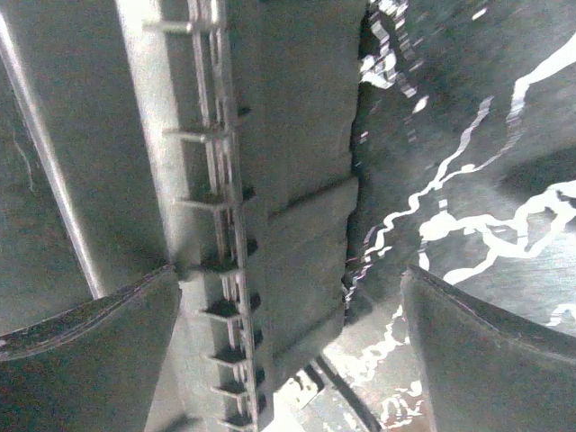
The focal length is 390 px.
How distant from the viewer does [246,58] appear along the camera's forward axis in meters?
0.134

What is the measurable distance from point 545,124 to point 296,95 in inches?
3.94

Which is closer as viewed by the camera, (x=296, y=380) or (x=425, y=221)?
(x=425, y=221)

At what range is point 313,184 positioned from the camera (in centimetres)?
20.1

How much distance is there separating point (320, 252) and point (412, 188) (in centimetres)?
6.4

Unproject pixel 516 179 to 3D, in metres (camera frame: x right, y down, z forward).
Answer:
(0.098, -0.016, 0.165)

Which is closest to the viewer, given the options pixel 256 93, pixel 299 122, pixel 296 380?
pixel 256 93

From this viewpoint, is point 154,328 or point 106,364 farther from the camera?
point 154,328

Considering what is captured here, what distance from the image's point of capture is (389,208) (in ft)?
0.739

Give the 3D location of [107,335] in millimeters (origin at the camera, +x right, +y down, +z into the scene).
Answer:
(-42, 28, 91)

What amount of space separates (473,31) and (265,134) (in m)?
0.095

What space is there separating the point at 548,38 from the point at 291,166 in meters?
0.110

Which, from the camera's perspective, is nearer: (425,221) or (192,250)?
(192,250)

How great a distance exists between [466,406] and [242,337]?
10.6cm

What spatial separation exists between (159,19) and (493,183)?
148 millimetres

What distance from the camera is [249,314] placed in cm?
17.1

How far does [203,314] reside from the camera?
0.545 ft

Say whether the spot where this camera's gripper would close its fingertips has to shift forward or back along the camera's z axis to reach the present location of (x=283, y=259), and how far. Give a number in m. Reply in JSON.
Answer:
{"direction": "forward", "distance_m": 0.048}

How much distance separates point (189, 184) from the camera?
0.459 ft

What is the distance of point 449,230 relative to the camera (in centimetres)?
20.0

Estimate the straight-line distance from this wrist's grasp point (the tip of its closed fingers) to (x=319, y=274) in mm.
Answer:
92

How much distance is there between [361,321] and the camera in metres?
0.285

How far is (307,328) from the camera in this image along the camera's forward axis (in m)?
0.242

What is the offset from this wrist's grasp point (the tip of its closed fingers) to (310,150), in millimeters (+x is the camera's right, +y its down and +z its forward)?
(11, -52, 41)

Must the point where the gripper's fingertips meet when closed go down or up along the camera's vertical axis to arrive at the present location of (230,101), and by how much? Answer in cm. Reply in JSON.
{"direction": "up", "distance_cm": 5.8}

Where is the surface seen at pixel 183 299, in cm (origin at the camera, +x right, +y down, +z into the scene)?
(-4.4, 3.5, 16.6)

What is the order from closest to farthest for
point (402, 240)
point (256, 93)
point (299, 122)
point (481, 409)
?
point (481, 409), point (256, 93), point (299, 122), point (402, 240)
